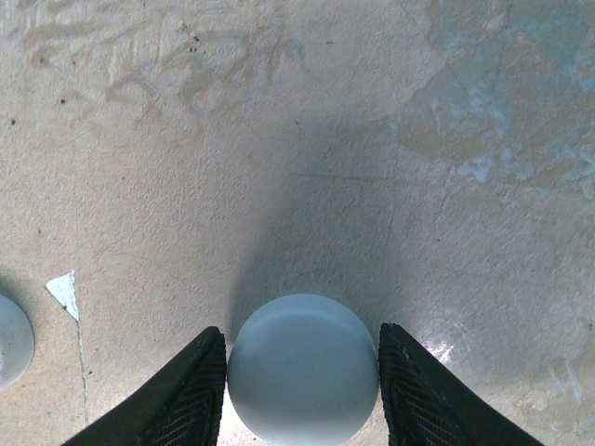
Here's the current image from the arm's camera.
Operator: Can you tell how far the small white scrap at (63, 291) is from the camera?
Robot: about 10.6 centimeters
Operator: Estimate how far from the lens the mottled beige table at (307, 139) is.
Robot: about 9.7 centimeters
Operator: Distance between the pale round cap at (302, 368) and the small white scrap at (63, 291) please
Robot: about 7.3 centimeters
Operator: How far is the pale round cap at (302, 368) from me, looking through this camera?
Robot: about 8.9 centimeters
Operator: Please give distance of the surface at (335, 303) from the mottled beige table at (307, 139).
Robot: about 4.4 centimeters
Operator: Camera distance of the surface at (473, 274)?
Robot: about 9.8 centimeters
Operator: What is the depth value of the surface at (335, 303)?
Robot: about 9.7 centimeters
